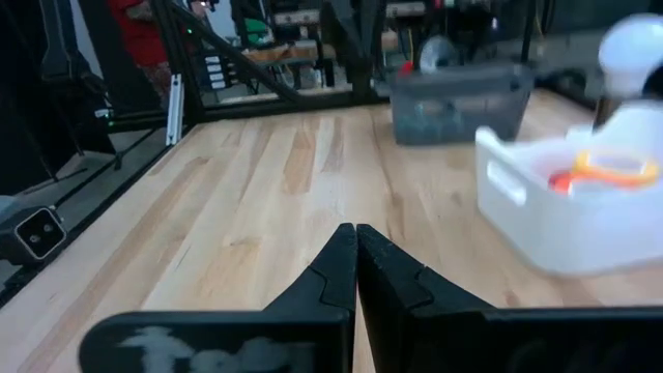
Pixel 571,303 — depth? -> about 24.9 centimeters
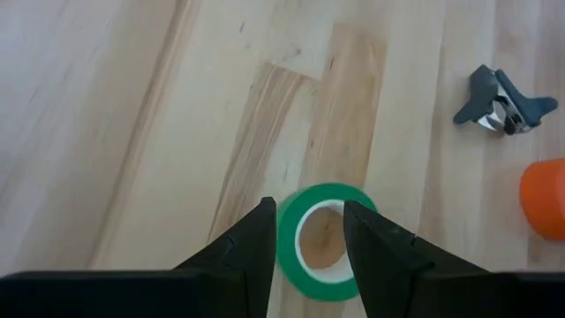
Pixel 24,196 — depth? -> about 15.1 centimeters
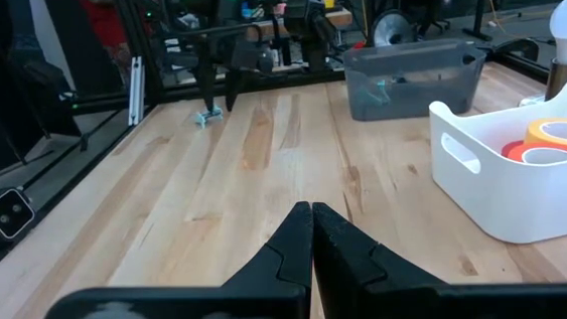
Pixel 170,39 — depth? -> about 50.2 centimeters
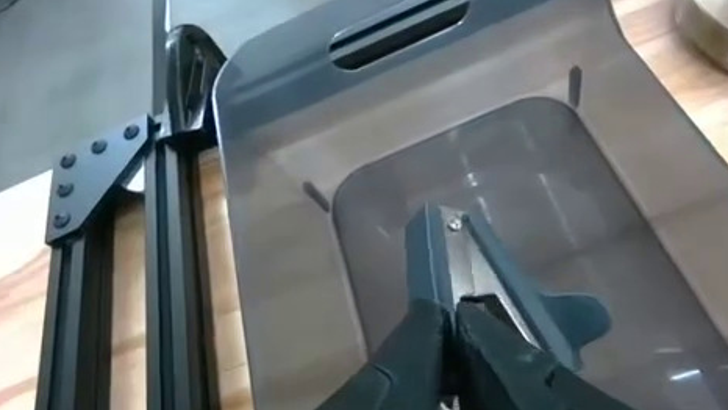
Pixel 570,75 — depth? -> about 25.9 centimeters
